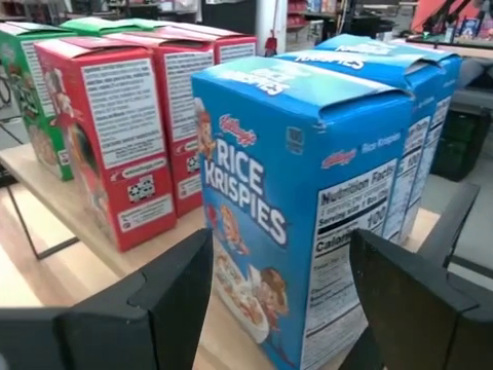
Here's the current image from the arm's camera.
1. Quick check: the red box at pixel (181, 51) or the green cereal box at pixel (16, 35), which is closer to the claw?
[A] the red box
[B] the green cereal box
[A]
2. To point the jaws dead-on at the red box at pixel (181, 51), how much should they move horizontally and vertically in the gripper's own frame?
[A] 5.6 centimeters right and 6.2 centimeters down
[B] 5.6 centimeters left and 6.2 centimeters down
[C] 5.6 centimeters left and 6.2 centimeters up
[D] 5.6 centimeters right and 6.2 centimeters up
[C]
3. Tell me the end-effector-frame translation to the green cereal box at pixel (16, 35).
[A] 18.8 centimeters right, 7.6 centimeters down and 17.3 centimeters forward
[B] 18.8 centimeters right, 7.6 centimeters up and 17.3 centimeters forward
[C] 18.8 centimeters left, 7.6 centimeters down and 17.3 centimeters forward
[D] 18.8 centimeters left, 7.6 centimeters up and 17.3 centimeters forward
[D]
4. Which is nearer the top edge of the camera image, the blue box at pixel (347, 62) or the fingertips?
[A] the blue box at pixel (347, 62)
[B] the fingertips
[A]
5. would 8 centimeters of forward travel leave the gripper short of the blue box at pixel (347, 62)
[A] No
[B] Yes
[A]
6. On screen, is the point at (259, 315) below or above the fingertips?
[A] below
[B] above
[A]
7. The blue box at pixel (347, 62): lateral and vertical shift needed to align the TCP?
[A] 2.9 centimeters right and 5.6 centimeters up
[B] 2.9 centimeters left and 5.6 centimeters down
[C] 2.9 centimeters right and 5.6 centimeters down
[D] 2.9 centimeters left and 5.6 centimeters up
[A]
